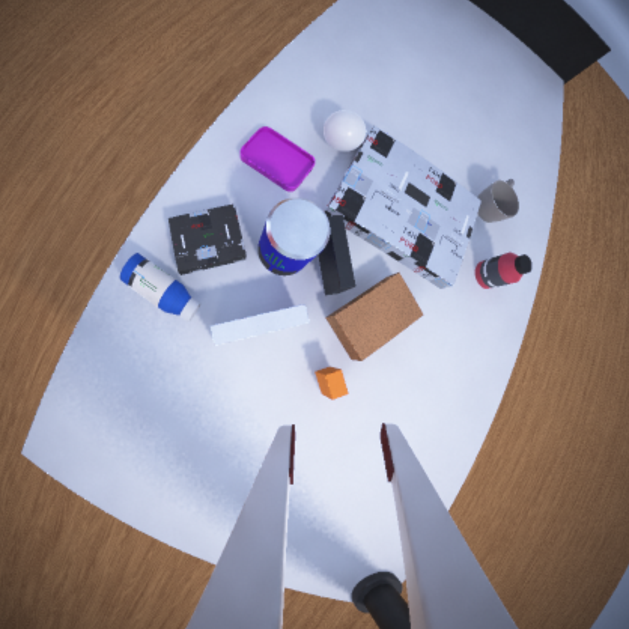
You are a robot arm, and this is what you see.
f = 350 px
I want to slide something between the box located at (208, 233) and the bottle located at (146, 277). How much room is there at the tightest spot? 0.9 centimeters
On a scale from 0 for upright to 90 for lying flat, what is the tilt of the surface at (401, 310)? 90°
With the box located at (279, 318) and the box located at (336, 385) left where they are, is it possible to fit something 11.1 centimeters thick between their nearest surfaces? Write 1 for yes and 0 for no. 0
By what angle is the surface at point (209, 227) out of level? 0°
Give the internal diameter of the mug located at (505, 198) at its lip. 6.7 centimeters
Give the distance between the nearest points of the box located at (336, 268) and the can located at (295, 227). 1.2 centimeters
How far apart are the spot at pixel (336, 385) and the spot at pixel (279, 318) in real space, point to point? 11.2 centimeters
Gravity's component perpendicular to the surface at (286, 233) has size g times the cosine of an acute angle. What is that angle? 0°
